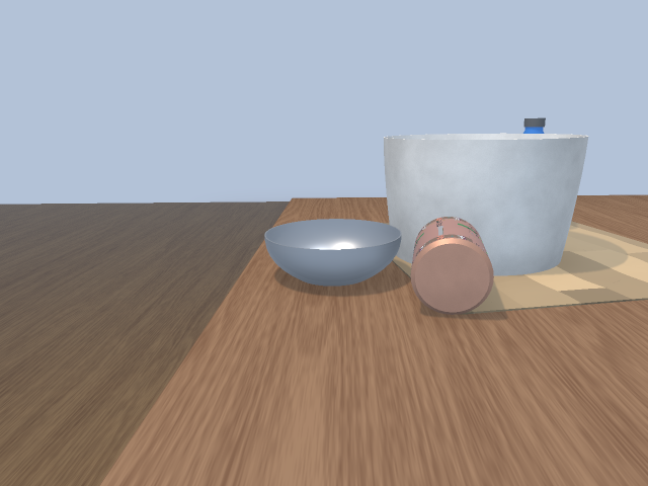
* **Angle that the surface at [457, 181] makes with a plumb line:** 4°
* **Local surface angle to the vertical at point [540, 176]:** 4°
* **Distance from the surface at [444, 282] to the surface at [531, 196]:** 17.0 centimetres
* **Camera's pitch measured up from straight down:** 76°
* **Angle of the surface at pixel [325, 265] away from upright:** 21°
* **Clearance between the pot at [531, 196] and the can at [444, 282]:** 1.4 centimetres
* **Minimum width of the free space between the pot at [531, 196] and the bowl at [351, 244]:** 1.7 centimetres
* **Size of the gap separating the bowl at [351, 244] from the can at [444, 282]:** 1.6 centimetres
